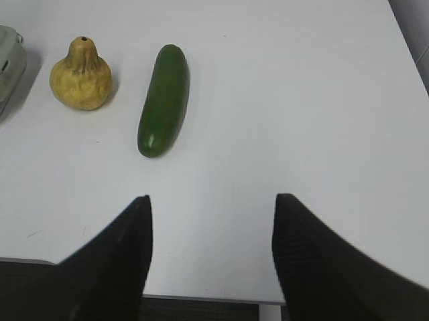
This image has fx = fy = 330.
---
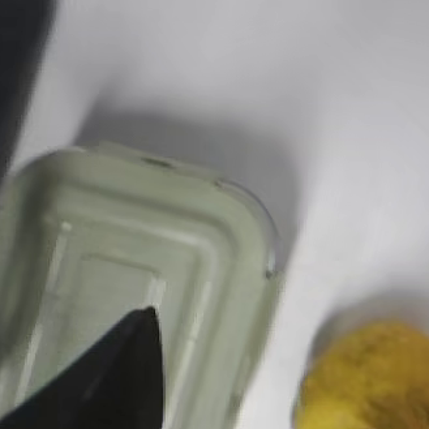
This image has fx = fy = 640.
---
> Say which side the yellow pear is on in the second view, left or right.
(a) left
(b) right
(b) right
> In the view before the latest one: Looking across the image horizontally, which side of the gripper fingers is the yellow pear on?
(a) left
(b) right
(a) left
